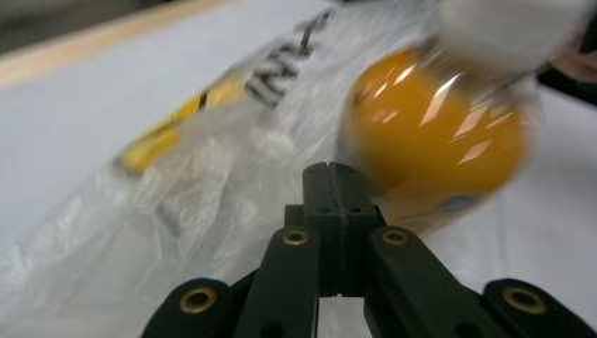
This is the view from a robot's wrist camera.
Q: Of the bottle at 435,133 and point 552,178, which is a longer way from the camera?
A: The more distant is point 552,178.
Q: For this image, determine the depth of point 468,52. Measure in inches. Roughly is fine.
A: 3 inches or so.
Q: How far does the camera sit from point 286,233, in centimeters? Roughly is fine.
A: It's 7 centimeters away.
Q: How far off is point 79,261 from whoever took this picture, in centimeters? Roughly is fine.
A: 18 centimeters.
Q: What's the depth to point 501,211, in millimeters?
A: 261 millimeters or so.
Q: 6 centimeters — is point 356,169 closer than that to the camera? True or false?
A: false
